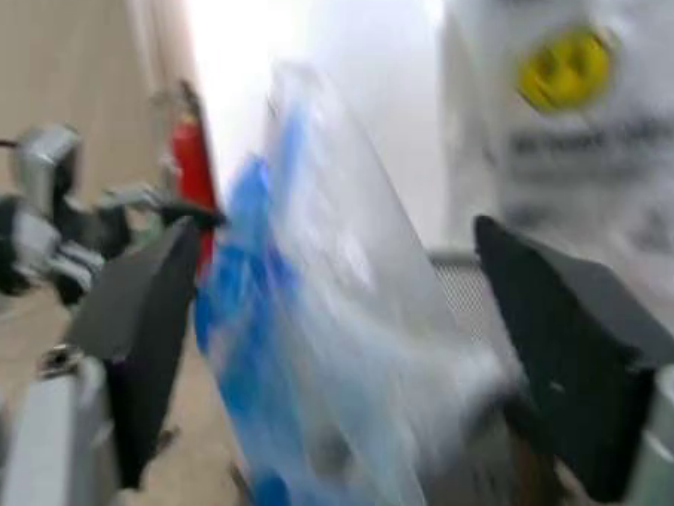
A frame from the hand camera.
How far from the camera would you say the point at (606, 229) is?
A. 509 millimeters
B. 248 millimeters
A
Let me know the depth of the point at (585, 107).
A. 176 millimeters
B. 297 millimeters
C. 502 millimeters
C
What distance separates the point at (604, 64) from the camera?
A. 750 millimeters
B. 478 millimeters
B
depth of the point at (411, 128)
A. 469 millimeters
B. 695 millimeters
B
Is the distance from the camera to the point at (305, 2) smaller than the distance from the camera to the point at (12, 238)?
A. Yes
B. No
B
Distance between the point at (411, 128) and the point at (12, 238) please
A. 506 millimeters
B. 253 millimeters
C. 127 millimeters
A
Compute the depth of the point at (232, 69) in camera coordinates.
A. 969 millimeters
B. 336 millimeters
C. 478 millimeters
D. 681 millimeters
A
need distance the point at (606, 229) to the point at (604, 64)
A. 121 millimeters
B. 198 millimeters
A
